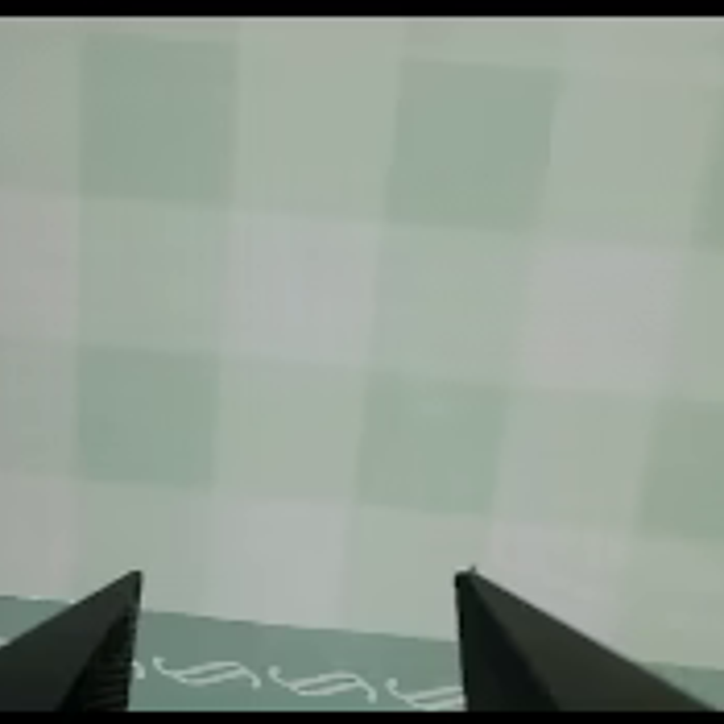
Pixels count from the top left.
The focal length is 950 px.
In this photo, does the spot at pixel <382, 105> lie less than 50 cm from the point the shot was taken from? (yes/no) yes
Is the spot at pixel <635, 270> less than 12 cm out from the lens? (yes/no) no
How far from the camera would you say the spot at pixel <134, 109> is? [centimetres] 24.4 cm
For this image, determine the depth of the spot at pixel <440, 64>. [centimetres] 24.5 cm
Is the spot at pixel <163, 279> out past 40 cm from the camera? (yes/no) no
